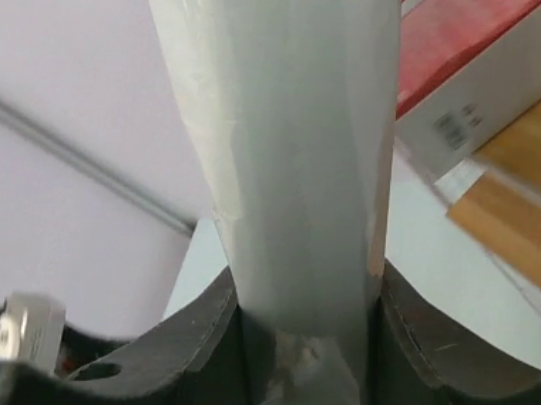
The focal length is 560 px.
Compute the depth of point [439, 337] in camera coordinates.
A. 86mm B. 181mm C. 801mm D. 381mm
A
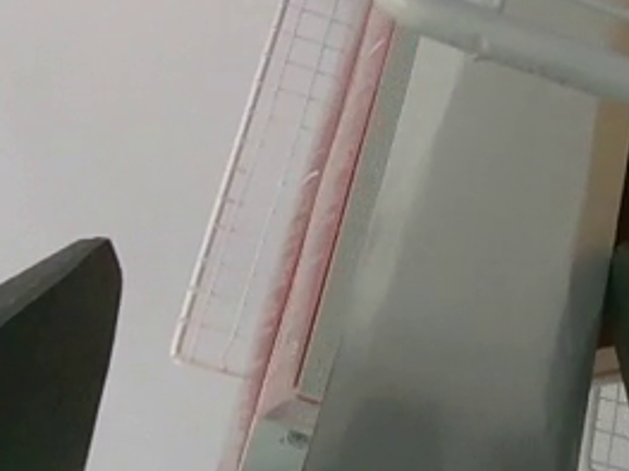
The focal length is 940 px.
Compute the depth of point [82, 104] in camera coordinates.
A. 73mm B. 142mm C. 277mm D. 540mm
D
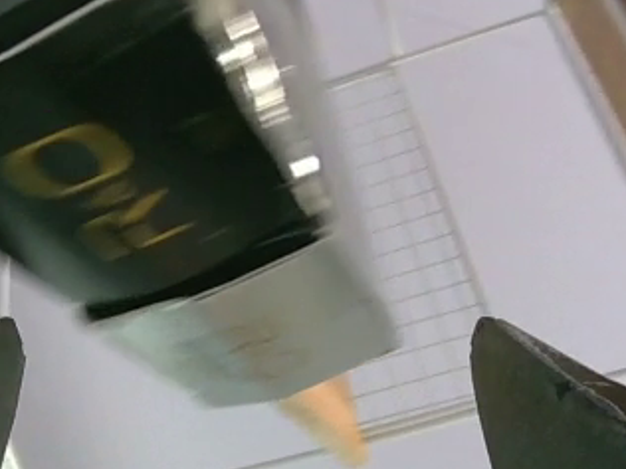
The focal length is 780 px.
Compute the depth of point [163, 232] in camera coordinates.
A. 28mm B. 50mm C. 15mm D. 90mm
D
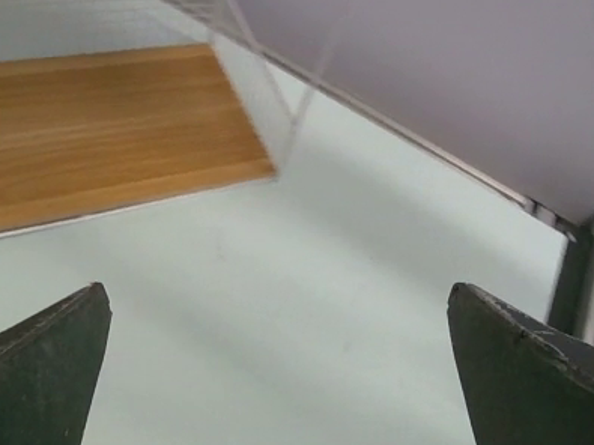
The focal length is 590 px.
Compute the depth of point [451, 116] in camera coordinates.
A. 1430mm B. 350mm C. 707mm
C
